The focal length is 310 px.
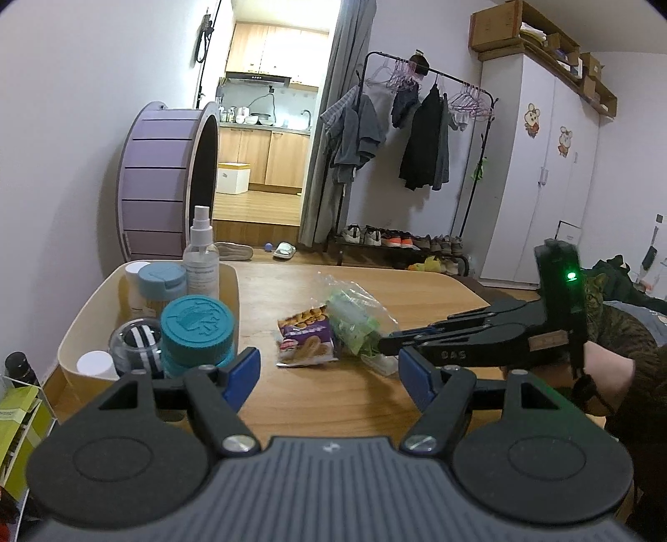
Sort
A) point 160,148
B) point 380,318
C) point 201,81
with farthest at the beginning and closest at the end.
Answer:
point 201,81
point 160,148
point 380,318

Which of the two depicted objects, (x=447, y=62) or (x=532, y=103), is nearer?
(x=532, y=103)

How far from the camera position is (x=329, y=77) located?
5.783 feet

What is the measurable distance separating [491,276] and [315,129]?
164.6cm

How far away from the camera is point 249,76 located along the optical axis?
3.027 m

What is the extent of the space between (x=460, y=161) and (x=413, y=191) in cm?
48.9

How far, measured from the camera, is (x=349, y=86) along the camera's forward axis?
5.769 ft

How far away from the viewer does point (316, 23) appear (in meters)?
2.710

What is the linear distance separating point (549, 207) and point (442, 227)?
36.84 inches

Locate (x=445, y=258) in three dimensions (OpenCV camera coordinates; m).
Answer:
(0.855, -0.163, 2.200)

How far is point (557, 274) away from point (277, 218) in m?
2.271

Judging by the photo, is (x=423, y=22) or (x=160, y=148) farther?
(x=423, y=22)

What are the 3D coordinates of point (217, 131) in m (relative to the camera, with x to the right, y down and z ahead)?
(-0.573, -0.752, 1.373)

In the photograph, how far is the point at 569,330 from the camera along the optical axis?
0.177 m

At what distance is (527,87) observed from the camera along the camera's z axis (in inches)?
61.06

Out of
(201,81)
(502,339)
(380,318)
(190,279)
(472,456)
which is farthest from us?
(201,81)

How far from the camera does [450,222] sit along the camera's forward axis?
7.768 ft

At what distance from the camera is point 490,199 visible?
196.7cm

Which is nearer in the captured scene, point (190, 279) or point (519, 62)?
point (190, 279)

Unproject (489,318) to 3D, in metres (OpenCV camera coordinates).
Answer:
(0.147, 0.036, 0.260)

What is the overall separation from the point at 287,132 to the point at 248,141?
1.473 ft

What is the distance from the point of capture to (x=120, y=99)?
2.849 ft

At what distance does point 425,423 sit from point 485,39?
2710 millimetres
